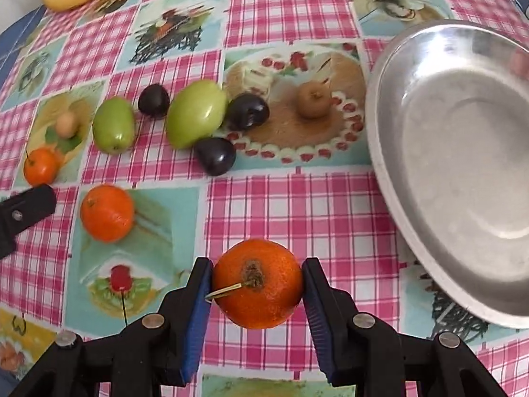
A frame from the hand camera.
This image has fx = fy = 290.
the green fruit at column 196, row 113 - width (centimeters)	4.8
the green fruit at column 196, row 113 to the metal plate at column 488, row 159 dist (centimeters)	20.9
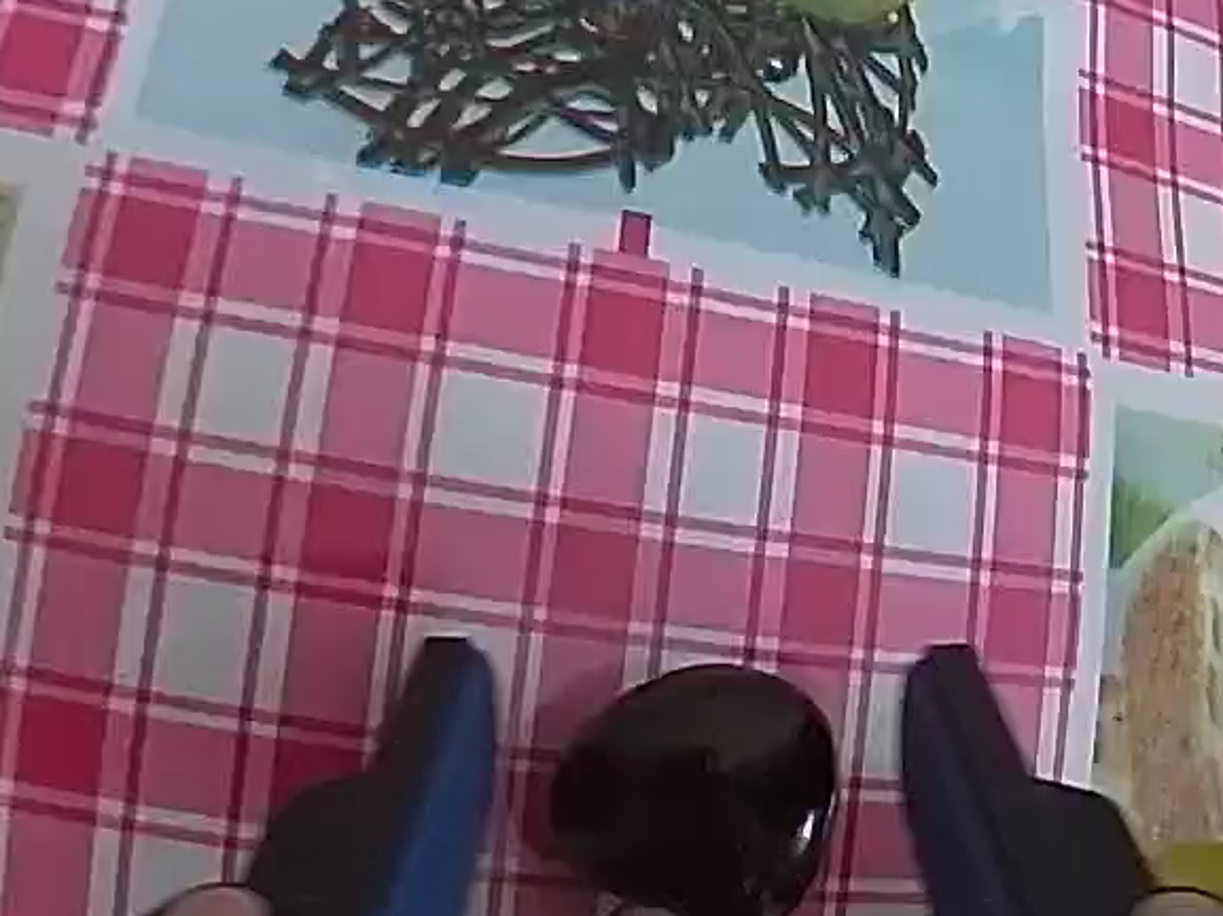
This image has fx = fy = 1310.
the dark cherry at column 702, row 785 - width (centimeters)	2.5
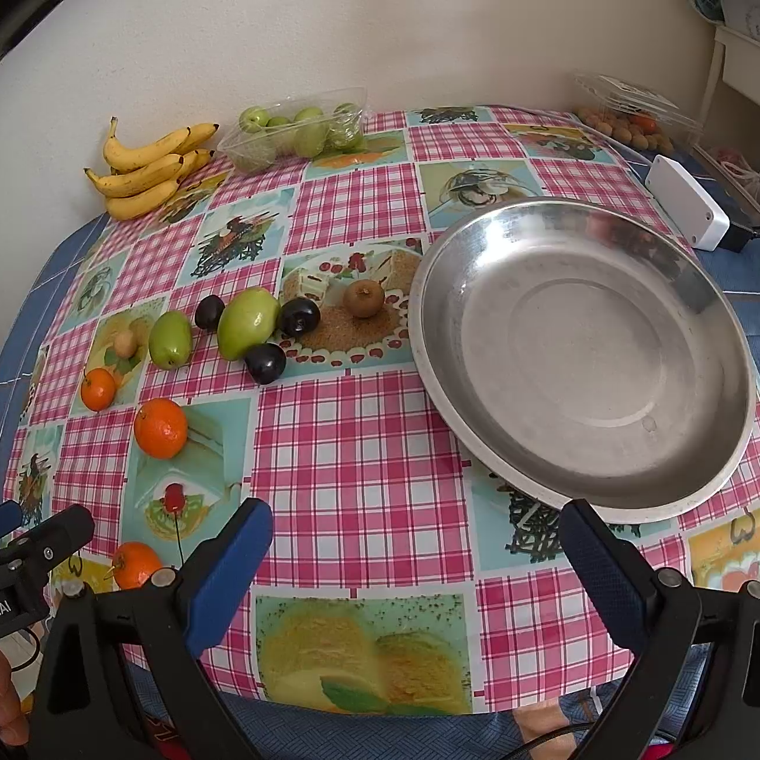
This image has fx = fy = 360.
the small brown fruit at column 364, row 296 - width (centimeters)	2.6
